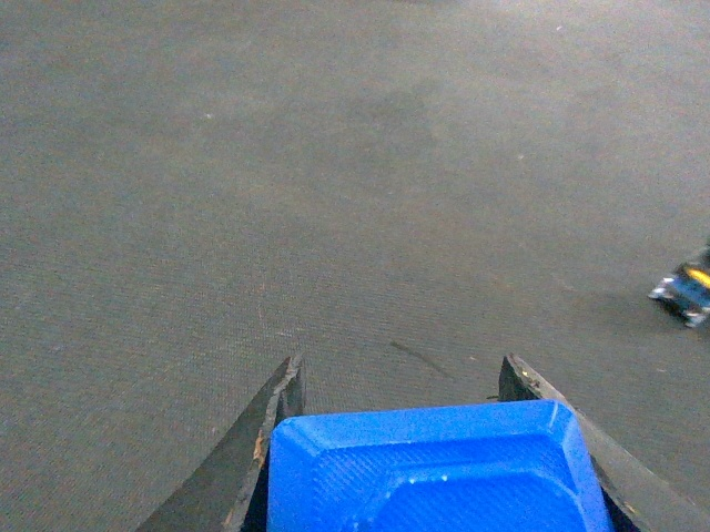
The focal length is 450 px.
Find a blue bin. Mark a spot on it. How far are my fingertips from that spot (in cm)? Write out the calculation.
Where the fingertips would meet: at (404, 379), depth ≈ 10.0 cm
Blue bin: at (501, 466), depth ≈ 5.9 cm
Ahead = object depth − fingertip depth = 5.9 − 10.0 = -4.1 cm
Right of the fingertips ≈ 0.9 cm
Down from the fingertips ≈ 0.2 cm
Total distance = √(ahead² + right² + down²) = √((-4.1)² + 0.9² + 0.2²) = 4.2 cm
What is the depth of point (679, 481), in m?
0.216
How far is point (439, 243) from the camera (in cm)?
31.9
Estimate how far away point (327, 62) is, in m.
0.522
